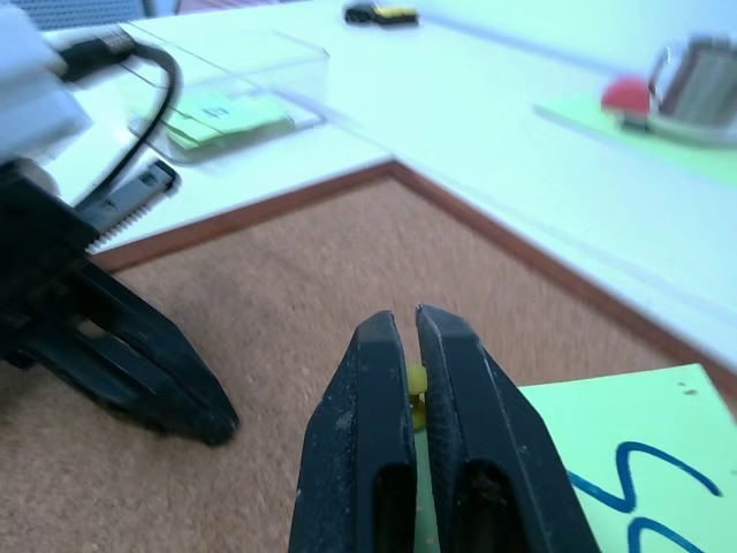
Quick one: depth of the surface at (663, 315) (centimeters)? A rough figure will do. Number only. 24
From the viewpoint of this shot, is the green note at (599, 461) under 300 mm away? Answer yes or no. yes
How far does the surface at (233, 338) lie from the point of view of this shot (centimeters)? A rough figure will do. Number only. 19
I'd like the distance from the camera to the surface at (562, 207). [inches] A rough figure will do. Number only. 12
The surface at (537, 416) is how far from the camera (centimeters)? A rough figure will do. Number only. 7
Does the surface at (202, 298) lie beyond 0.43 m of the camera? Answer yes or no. no
